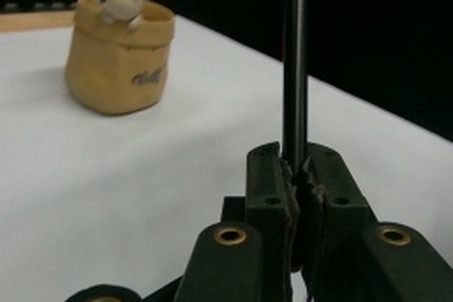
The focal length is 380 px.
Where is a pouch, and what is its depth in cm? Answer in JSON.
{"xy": [118, 59], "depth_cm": 28.9}
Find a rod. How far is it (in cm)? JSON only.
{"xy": [295, 59], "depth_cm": 10.3}
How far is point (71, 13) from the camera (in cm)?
54.7
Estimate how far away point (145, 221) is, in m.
0.23
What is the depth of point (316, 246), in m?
0.08
